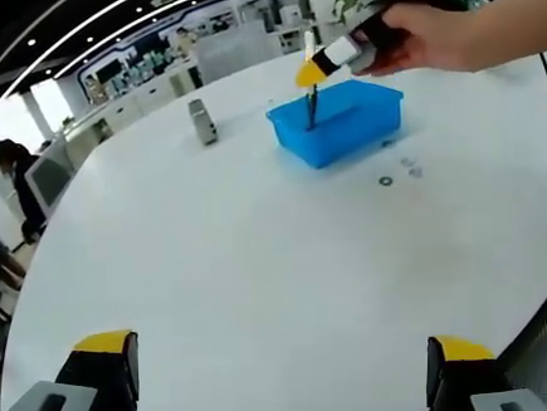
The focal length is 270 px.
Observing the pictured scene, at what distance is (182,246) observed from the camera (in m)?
0.295

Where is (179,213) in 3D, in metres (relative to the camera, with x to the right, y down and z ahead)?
(-0.130, 0.010, 0.350)

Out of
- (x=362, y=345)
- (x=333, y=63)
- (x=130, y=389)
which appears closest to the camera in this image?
(x=130, y=389)

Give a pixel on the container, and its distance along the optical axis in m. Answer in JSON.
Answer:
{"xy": [340, 122], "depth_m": 0.296}

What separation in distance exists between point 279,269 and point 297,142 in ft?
0.544

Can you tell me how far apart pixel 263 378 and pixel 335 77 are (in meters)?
0.636

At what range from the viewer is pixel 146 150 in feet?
2.003

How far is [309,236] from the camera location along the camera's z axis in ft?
0.817

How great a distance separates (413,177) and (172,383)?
0.311 metres

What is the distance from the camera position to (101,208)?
460 mm

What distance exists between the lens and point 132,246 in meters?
0.328

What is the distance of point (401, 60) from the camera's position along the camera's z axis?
22.2 centimetres

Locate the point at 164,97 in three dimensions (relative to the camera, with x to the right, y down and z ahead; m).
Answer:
(-1.093, -1.070, 2.326)

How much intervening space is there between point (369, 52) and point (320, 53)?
0.049 meters

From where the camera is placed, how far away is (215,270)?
0.832ft

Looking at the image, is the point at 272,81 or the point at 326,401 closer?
the point at 326,401

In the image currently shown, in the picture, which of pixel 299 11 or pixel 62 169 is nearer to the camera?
pixel 62 169

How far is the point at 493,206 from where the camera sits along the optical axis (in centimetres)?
19.7
